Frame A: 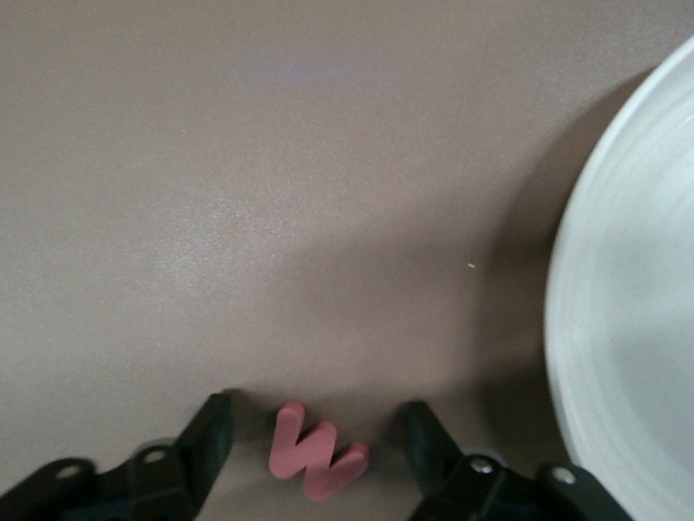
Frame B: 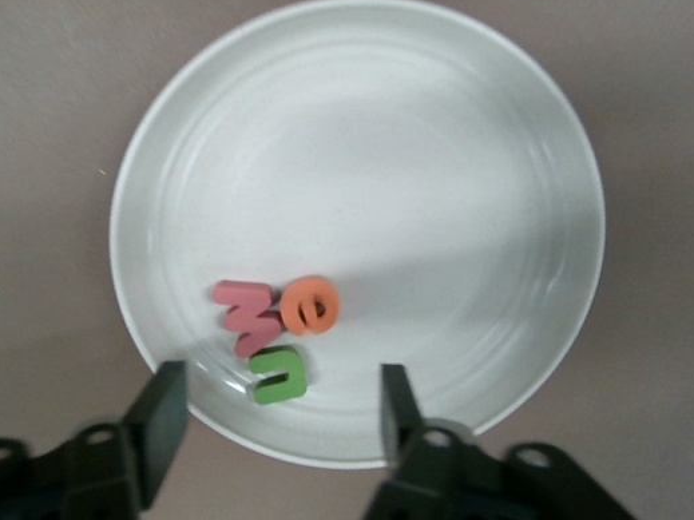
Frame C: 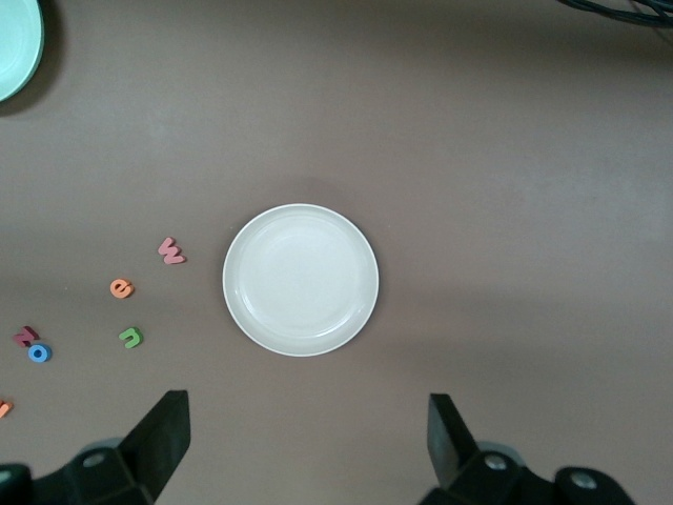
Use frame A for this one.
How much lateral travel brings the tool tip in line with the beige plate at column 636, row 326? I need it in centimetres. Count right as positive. 10.3
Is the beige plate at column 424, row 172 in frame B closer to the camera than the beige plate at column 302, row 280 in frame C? yes
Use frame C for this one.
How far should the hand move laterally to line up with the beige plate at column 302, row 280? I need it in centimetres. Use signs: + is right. -3.4
